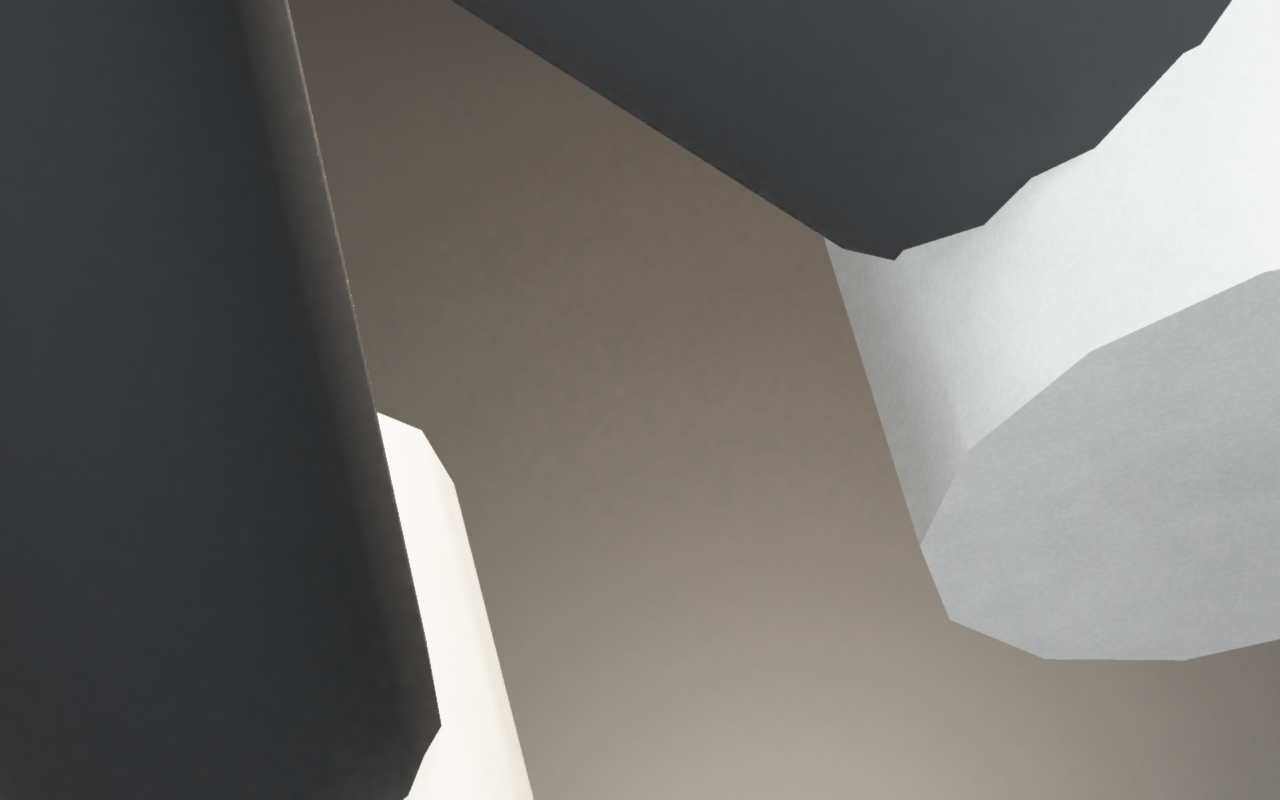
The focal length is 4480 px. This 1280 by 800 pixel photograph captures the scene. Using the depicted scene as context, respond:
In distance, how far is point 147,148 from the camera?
600mm

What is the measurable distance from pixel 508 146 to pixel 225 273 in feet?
1.587

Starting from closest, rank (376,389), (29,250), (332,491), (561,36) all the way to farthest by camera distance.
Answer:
(561,36) < (29,250) < (332,491) < (376,389)

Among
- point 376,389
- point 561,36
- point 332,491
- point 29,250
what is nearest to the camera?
point 561,36

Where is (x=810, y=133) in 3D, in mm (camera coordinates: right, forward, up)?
(22, 571, 34)

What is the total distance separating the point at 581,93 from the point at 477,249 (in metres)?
0.053

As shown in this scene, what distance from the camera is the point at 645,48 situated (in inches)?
21.94

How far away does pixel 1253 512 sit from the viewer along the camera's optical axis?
0.617 metres

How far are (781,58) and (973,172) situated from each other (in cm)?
3.6

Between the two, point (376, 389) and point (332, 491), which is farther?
point (376, 389)

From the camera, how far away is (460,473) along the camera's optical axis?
1.070m

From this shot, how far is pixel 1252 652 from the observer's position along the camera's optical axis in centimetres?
104.6

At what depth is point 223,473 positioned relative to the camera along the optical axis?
0.674m

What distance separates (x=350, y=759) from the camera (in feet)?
2.547

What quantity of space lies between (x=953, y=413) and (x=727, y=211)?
525 millimetres

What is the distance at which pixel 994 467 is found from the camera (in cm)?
58.8

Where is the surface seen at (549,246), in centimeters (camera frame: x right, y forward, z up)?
(-2.2, 110.3, 3.8)

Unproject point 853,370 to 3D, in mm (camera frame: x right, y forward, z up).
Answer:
(52, 1085, 7)

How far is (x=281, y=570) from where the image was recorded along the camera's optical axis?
2.329ft

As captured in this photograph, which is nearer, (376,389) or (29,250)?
(29,250)

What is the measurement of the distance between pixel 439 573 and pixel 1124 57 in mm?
303

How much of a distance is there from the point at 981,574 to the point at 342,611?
157 millimetres

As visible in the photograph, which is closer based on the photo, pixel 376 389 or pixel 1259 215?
pixel 1259 215
